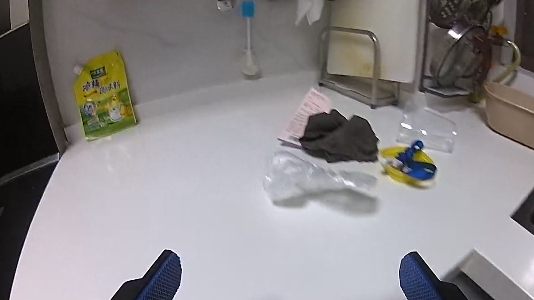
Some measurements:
<question>Set the gripper width for the dark cloth near x=331, y=138: how wide is it?</question>
<answer>111 mm</answer>
<question>nearer the camera? the dark cloth near x=331, y=138 or the yellow pouch near x=102, y=85</question>
<answer>The dark cloth, I think.</answer>
<question>The tan bowl — depth?</question>
<answer>Depth: 406 mm.</answer>
<question>What is the true 3D distance from the tan bowl near x=518, y=115 to the dark cloth near x=331, y=138?</question>
<answer>416 mm</answer>
